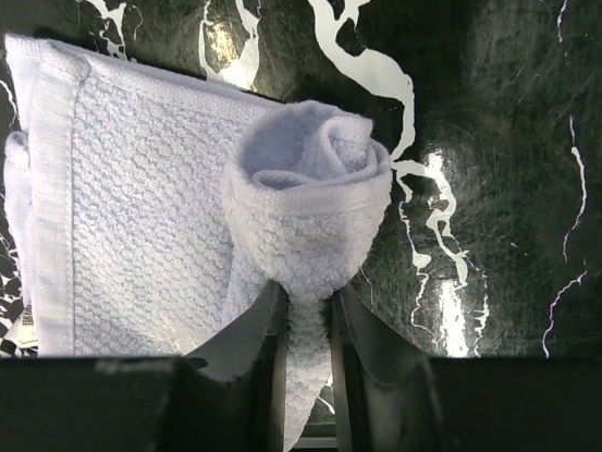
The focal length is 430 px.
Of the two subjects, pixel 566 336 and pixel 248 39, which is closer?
pixel 248 39

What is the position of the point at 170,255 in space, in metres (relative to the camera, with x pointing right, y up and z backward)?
(-0.050, -0.011, -0.164)

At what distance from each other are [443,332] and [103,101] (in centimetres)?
15.7

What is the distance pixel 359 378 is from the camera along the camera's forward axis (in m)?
0.072

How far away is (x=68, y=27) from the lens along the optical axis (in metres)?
0.137

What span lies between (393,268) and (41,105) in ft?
0.452

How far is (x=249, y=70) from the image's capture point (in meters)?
0.134

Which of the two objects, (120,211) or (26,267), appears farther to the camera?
(26,267)

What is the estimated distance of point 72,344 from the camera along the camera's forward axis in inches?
7.39

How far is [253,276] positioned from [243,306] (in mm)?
17

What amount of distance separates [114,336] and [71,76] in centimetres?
10.6

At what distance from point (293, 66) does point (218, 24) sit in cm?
2.5

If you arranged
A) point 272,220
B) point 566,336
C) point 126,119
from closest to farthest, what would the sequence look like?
point 272,220 → point 126,119 → point 566,336

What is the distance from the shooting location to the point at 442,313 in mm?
172

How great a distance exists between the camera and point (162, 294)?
172 millimetres

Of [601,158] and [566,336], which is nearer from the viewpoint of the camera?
[601,158]

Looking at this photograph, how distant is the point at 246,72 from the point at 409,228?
0.253 ft

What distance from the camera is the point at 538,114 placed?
12.5 centimetres

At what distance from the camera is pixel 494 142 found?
0.131m

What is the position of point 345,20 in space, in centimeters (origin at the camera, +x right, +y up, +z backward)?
(1.3, 5.9, -12.1)

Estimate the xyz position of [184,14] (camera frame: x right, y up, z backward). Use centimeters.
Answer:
(-3.5, 6.3, -12.8)

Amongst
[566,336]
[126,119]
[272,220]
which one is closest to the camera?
[272,220]

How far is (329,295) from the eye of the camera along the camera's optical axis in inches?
5.18
